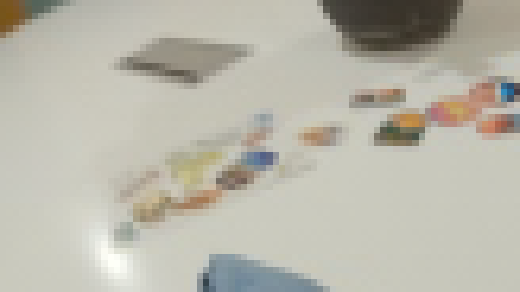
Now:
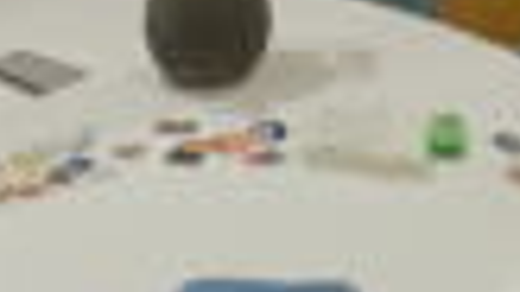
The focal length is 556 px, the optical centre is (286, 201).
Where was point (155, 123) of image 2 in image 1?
[350, 97]
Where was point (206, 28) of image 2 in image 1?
out of view
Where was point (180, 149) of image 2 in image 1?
[391, 125]
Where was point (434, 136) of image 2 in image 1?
out of view
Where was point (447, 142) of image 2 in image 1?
out of view
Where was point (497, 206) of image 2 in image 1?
out of view
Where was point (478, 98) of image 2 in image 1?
out of view
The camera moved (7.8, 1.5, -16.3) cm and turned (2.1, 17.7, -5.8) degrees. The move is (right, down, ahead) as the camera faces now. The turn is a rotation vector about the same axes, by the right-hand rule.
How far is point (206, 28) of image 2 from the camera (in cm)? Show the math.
Same point in image 1: out of view, so can't triangulate
Depth by eye ≈ 78.2 cm
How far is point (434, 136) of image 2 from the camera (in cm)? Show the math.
Same point in image 1: out of view, so can't triangulate
Depth by eye ≈ 69.8 cm
